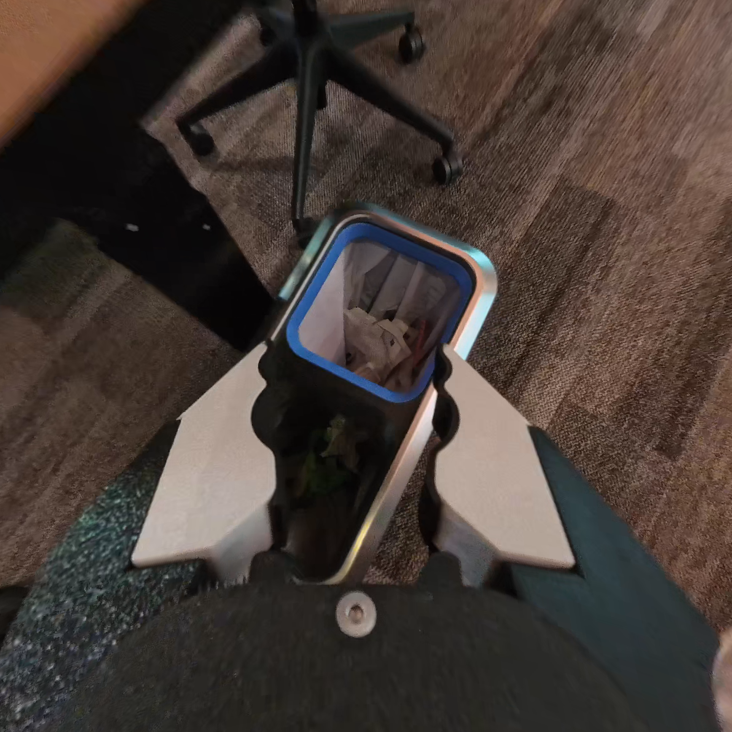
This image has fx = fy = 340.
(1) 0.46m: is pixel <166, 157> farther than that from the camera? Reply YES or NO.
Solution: NO.
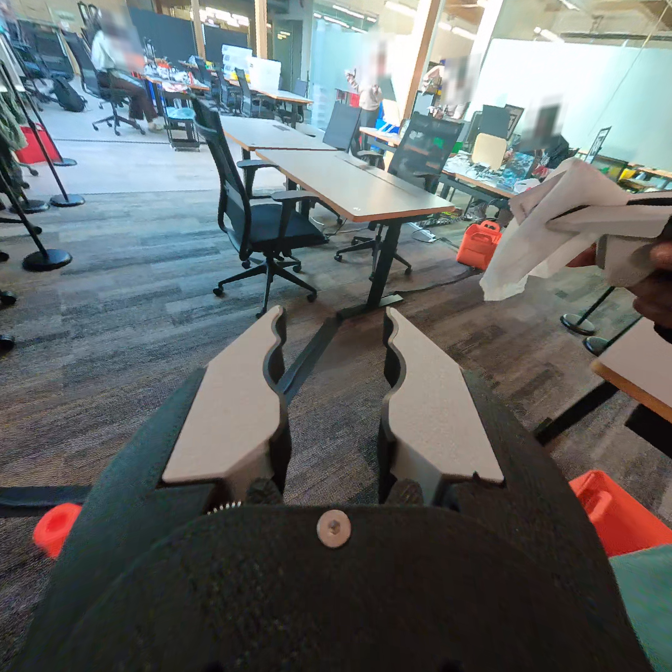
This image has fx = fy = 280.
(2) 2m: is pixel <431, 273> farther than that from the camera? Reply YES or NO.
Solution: YES.
